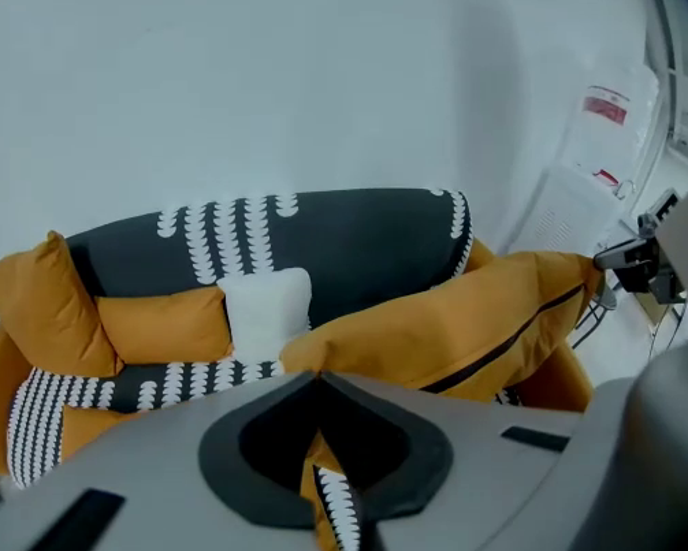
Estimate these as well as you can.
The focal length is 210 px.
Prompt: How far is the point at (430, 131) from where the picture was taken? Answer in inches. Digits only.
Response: 16.9

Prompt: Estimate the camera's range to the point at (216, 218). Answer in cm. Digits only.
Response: 36.9

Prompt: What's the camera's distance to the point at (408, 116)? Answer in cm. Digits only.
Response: 39.3

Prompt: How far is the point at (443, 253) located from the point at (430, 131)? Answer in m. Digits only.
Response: 0.328

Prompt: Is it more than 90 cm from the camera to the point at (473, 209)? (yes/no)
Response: No.

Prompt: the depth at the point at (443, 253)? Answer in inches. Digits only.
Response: 22.8

